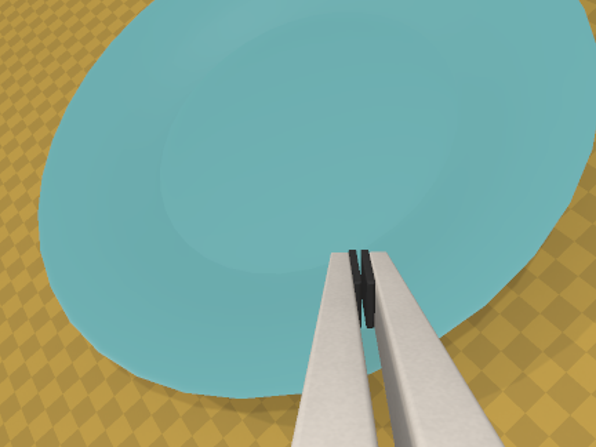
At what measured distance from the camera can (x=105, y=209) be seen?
0.28m

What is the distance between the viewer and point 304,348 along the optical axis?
207mm

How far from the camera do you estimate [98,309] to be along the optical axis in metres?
0.24

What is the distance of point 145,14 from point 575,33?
209 millimetres

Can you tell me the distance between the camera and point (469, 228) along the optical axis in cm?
21.0

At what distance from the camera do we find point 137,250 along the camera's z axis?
26.3 cm

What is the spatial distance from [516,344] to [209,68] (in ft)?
0.64

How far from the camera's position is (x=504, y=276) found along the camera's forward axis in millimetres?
188

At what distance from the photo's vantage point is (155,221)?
0.27 meters

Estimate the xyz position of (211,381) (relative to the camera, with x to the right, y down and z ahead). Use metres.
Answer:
(-0.028, 0.051, 0.208)

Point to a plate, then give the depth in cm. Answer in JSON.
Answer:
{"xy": [316, 142], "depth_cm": 26.3}

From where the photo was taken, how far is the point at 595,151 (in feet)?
0.72

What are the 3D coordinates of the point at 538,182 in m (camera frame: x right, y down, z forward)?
(0.078, -0.013, 0.202)
